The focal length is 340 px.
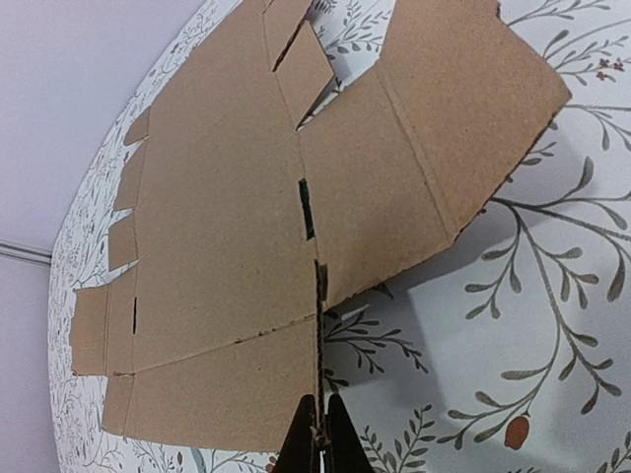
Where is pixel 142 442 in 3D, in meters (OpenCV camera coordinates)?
(-0.135, 0.162, 0.202)

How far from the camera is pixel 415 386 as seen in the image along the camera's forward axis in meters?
0.100

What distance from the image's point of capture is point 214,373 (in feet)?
0.524

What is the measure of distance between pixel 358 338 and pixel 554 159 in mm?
92

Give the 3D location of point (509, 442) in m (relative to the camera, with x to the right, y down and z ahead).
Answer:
(0.058, 0.063, 0.076)

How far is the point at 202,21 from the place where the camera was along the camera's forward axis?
1.030 feet

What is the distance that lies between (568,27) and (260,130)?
0.159 metres

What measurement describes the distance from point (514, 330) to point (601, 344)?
1.11 inches

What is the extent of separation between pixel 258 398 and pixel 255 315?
3.8 centimetres

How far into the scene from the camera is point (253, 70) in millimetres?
202

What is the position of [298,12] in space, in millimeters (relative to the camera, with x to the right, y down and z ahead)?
(-12, -145, 187)

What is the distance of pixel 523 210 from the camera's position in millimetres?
91

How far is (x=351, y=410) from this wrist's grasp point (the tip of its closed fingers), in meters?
0.025

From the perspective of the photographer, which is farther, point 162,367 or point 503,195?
point 162,367

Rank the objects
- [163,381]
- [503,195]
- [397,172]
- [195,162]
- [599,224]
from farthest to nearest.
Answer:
[195,162] > [163,381] > [397,172] > [503,195] > [599,224]

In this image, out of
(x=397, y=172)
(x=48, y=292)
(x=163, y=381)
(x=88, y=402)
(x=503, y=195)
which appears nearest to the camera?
(x=503, y=195)

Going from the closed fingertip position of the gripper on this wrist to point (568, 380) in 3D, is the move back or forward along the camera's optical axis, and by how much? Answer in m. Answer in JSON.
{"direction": "back", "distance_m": 0.022}

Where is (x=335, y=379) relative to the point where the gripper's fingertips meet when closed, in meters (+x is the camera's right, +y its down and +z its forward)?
(0.006, 0.002, 0.026)

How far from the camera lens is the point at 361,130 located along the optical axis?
0.135 m

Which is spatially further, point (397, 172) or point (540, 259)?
point (397, 172)

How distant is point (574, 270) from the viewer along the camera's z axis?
3.06 inches

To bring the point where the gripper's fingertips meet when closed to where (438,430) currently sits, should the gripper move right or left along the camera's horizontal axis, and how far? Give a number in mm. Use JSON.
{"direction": "right", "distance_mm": 38}

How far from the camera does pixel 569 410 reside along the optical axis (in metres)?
0.068

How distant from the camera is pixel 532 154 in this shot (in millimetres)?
92

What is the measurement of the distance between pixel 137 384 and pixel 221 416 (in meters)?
0.112

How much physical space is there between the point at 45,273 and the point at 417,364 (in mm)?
883

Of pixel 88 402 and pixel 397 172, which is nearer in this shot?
pixel 397 172
